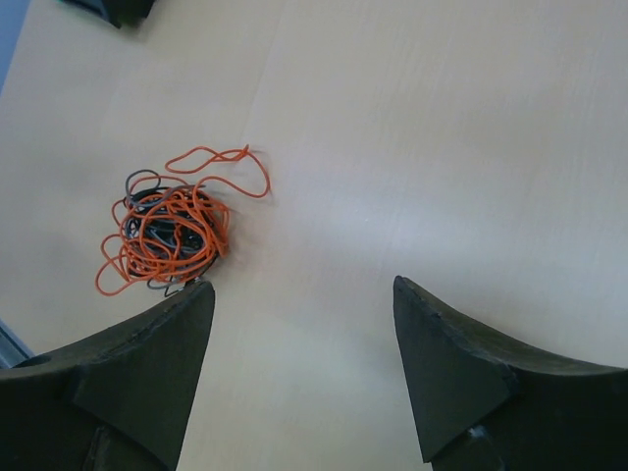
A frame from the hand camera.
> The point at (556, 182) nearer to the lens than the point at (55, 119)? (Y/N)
Y.
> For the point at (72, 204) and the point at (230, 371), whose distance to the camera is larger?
point at (72, 204)
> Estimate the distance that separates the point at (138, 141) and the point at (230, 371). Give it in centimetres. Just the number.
23.4
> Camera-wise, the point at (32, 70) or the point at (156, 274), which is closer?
point at (156, 274)
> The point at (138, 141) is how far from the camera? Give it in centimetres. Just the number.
36.4
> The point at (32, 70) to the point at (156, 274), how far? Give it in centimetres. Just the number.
46.2
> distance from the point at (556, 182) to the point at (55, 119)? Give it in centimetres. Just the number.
52.3
